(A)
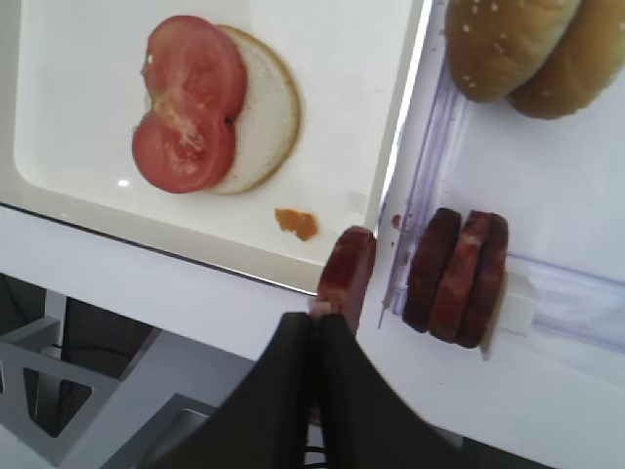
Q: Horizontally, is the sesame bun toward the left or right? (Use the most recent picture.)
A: right
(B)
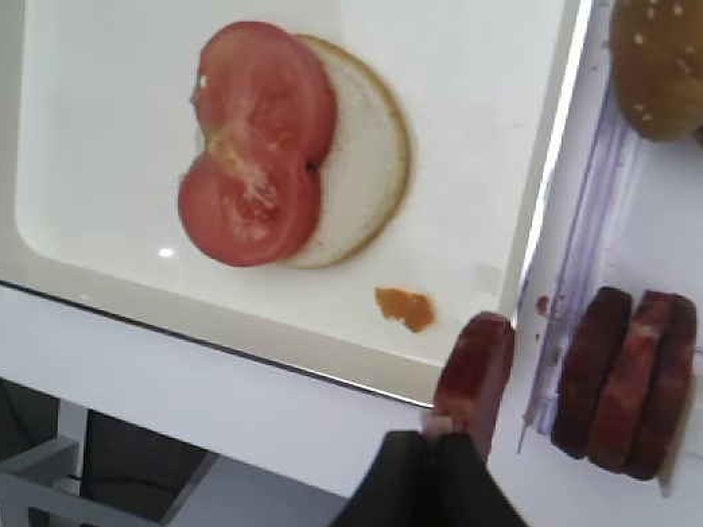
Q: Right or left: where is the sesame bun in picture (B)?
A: right
